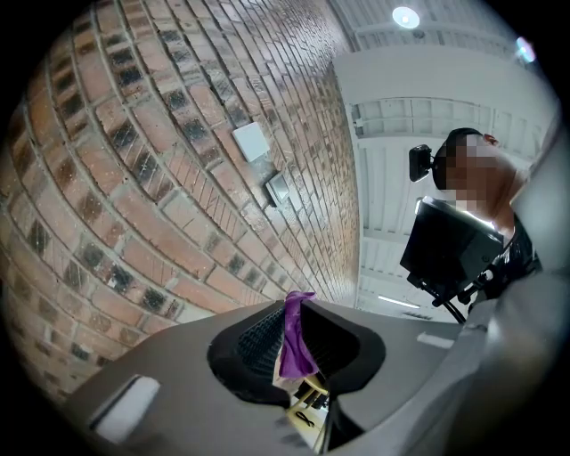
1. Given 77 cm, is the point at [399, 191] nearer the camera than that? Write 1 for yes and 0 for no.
0
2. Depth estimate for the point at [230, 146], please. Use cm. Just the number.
28
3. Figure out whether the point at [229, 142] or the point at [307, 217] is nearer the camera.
point at [229, 142]
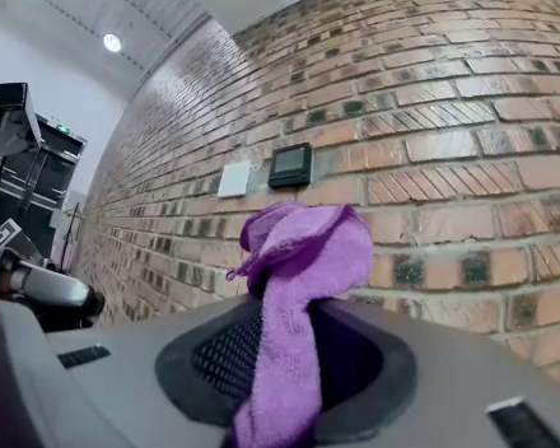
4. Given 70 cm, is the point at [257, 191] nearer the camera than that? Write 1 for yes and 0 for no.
1
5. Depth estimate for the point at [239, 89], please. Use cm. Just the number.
59
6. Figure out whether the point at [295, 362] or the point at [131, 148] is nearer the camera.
point at [295, 362]
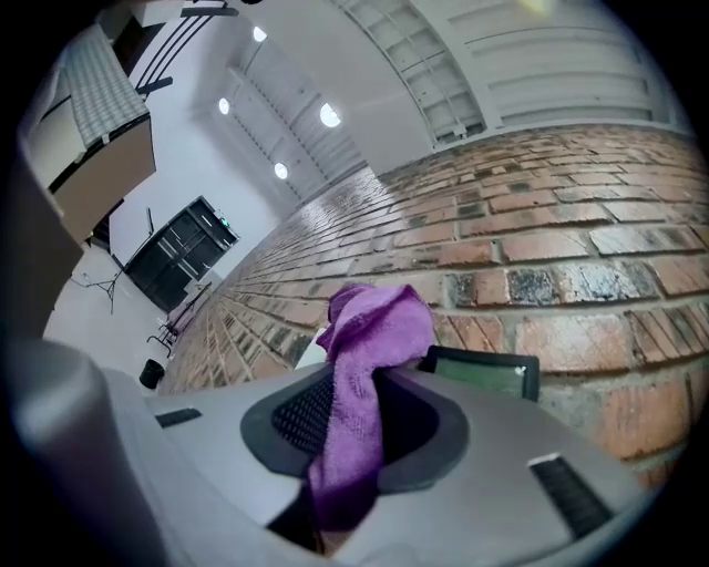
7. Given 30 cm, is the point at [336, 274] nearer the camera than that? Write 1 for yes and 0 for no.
0
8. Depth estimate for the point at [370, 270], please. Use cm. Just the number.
29
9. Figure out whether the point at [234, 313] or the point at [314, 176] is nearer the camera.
point at [234, 313]
